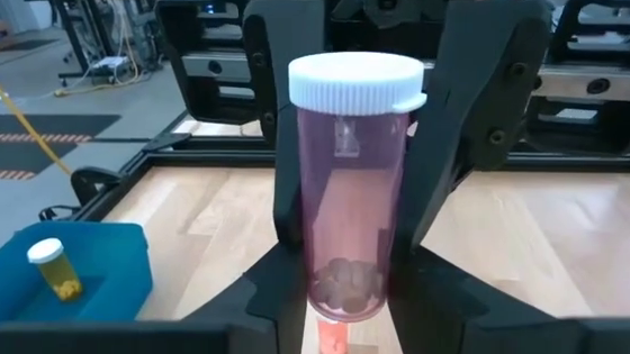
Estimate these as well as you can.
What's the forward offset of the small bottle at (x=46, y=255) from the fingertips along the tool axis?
183 mm from the fingertips.
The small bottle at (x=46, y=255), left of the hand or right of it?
For the small bottle at (x=46, y=255), it's left.
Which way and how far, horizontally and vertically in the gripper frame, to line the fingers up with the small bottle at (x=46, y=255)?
Shift 249 mm left and 114 mm down.
